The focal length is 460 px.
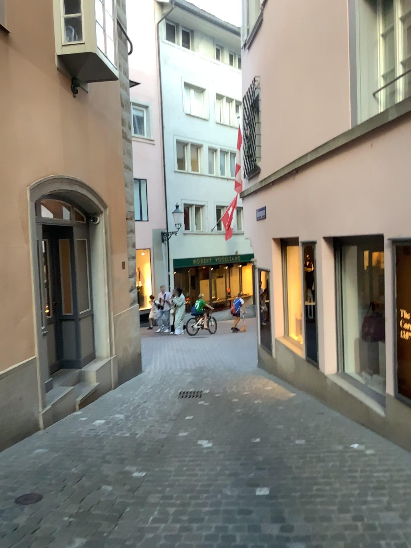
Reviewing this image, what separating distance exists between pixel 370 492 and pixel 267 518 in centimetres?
79

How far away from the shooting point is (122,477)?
11.7ft

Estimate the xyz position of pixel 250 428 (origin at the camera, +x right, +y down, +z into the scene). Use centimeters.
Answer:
(48, 166, 474)

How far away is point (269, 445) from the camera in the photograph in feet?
13.7

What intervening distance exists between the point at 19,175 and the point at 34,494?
305 cm

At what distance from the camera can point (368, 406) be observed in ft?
15.6

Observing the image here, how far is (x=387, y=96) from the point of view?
4.27 metres

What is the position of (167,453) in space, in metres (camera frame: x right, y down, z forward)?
(-0.34, 1.66, 4.09)

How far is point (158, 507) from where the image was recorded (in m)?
3.03

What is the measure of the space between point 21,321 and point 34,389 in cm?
73

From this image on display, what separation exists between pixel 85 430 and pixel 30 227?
7.28 feet

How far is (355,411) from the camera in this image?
489cm

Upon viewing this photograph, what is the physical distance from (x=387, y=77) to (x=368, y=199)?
115 cm

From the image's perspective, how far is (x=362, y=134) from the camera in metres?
4.34

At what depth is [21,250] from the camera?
15.1 ft

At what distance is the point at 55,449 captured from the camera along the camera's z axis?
4.25 metres

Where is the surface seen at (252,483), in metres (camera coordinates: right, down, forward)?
(0.35, 1.59, 3.36)
